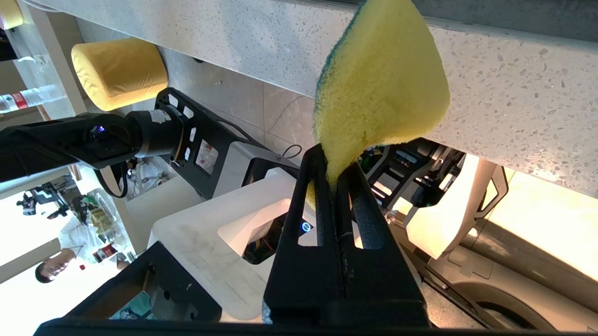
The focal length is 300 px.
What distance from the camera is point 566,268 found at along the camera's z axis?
3.418 ft

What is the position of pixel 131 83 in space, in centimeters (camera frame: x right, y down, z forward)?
(-110.6, -55.5, 196.7)

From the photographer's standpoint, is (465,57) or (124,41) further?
(124,41)

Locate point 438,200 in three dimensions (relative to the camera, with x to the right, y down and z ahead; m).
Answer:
(0.468, 0.110, 1.012)

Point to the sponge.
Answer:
(380, 89)

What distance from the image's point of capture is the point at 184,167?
608 millimetres

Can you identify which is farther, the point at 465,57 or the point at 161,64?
the point at 161,64

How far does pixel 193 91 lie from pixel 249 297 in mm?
1964

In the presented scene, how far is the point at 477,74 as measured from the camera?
0.782 ft

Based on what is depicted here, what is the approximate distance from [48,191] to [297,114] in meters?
3.58

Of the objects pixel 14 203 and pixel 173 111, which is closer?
pixel 173 111

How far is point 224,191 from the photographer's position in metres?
0.55

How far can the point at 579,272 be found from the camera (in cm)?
102.4

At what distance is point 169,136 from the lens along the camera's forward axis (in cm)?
55.8

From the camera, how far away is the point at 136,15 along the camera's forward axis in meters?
0.52

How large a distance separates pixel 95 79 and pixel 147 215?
0.90 m

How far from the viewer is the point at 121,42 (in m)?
1.96

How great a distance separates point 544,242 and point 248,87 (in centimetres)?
149.5
